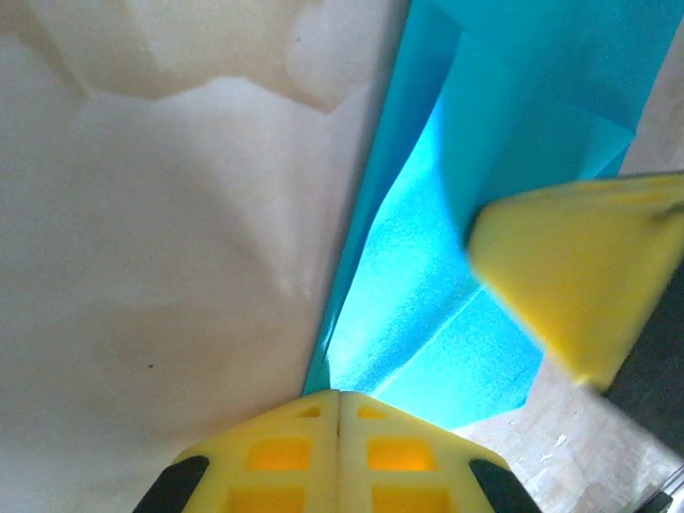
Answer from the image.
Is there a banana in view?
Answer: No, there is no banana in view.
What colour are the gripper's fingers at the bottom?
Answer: Yellow, with black parts
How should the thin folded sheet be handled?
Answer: Pinch its edge gently to avoid tearing.
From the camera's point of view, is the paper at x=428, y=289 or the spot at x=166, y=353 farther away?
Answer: the paper at x=428, y=289
